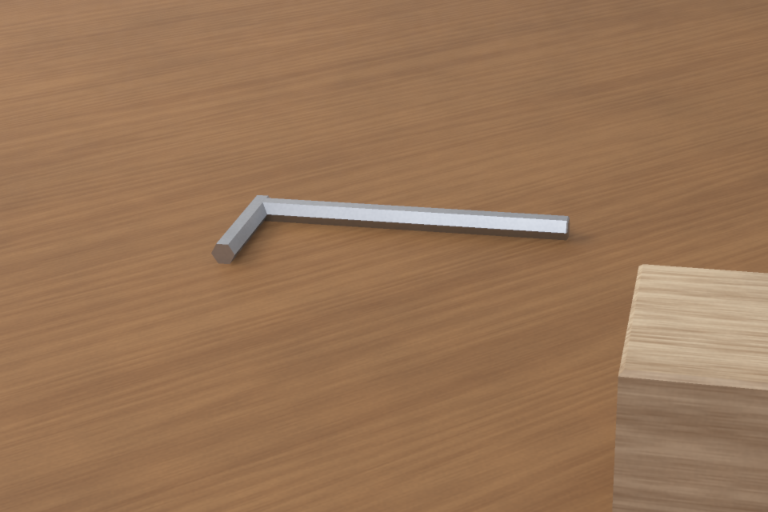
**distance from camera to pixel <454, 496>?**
245 mm or so.

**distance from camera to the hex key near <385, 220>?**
355 mm or so.

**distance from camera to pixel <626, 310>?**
310 mm or so.

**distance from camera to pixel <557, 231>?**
344 mm or so.

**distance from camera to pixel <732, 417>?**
219 mm or so.

